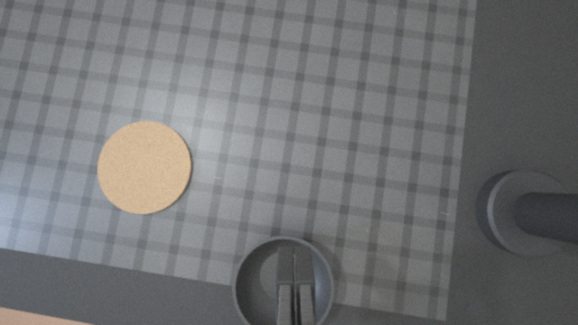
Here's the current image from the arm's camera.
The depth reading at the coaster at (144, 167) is 280 millimeters.
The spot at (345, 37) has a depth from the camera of 296 millimeters.
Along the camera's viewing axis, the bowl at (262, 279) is 269 millimeters out.
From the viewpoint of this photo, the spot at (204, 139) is 287 millimeters away.
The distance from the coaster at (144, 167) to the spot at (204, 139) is 71 millimeters.
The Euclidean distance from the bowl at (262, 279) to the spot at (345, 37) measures 286 millimeters.
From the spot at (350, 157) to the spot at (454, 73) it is 155 millimeters.
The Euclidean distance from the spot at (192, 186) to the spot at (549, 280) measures 397 millimeters.
